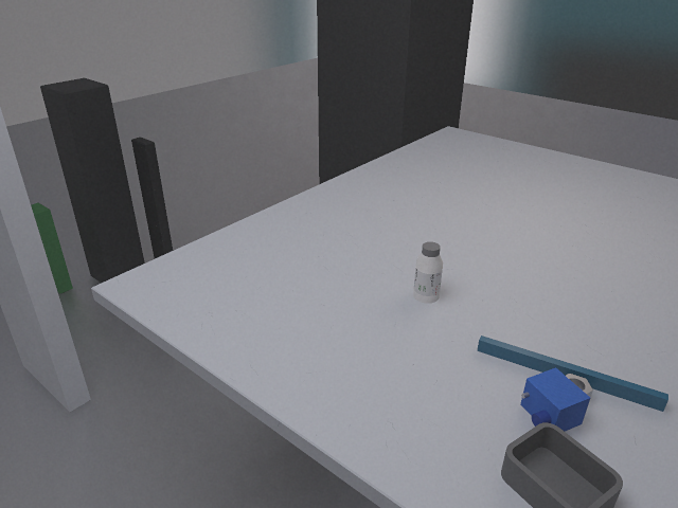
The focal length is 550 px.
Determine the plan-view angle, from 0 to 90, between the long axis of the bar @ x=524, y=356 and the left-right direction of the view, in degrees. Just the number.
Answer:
29
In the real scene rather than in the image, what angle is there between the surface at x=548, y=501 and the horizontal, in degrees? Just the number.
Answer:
89
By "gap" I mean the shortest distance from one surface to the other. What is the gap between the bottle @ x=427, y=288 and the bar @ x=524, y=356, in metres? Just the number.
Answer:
0.128
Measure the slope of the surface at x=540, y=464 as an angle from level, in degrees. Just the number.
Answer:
0
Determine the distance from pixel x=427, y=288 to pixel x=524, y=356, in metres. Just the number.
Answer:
0.200
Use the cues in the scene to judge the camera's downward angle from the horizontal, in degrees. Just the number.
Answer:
31
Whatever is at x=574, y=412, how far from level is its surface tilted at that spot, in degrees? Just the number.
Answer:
90
